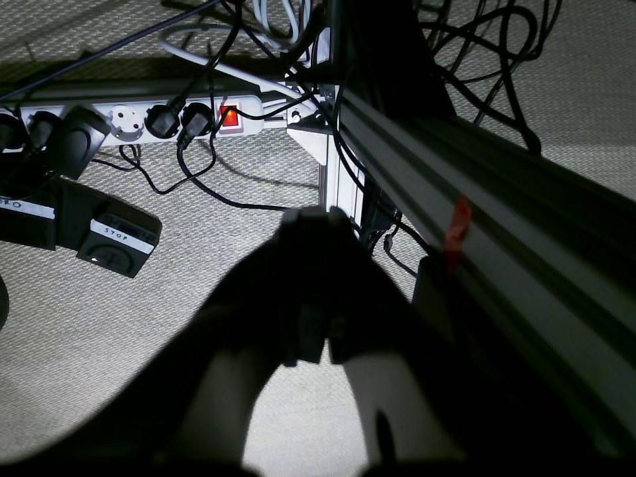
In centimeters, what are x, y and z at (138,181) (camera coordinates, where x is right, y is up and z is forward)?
(-21.1, 6.7, 42.0)

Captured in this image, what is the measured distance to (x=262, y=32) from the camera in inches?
14.18

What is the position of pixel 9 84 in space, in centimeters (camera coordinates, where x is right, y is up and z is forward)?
(-30.5, 15.3, 34.6)

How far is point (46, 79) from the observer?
348 mm

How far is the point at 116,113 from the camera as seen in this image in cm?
36.7

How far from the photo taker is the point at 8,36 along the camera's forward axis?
0.335 metres

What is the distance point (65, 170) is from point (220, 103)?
0.178 m

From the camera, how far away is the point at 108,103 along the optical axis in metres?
0.362

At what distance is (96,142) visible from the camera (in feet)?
1.221

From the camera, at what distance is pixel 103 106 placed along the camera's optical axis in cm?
36.2

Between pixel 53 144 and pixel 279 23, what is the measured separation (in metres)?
0.260

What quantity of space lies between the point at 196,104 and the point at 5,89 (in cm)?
18.4

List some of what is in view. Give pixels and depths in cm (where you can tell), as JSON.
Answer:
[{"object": "aluminium frame rail", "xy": [508, 226]}, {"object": "white power strip", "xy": [117, 122], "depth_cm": 37.3}]

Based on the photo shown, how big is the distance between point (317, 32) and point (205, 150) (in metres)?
0.176

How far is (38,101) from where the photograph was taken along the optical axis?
13.86 inches
